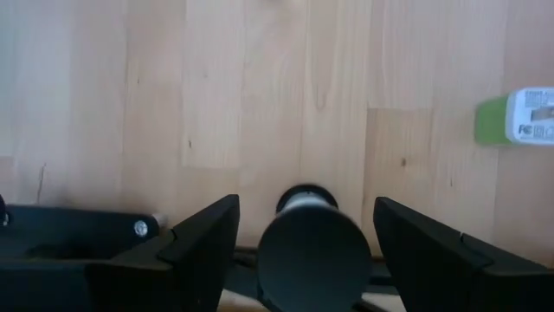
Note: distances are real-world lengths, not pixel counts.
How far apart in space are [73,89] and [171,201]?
0.119 meters

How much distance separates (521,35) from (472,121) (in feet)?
0.227

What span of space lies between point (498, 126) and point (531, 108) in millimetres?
20

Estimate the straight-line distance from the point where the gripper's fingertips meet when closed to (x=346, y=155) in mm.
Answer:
107

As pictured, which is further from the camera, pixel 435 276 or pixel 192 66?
pixel 192 66

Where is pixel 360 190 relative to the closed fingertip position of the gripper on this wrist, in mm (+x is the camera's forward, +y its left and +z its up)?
(97, -50, -4)

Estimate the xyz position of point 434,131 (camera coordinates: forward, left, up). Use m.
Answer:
(0.203, -0.113, 0.020)

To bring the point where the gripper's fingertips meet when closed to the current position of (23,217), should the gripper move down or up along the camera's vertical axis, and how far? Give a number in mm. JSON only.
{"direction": "down", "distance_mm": 24}

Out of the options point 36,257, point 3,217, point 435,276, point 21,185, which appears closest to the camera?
point 435,276

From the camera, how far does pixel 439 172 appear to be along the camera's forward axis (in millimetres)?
203

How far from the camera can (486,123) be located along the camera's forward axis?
18.9cm

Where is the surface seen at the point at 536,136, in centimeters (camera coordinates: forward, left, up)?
(16.0, -14.8, 1.3)

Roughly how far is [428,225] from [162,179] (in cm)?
19.1

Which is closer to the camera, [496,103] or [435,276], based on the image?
[435,276]

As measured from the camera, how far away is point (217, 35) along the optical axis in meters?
0.211

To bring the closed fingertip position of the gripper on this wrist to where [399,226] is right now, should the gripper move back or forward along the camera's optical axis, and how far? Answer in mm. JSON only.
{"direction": "back", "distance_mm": 24}

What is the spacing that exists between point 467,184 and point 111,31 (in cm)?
29.4

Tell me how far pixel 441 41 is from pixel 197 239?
218 millimetres

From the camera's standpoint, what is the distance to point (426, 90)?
20.2 centimetres

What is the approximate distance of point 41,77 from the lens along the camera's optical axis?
221 mm

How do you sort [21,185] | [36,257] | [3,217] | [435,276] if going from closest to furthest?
[435,276]
[36,257]
[3,217]
[21,185]

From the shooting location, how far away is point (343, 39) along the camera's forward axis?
0.205m

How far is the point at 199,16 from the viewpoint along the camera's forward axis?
0.212 m

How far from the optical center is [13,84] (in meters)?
0.223

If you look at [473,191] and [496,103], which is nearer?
[496,103]

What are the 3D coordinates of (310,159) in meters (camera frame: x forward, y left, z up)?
(0.209, -0.023, -0.001)

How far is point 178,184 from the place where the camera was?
0.707ft
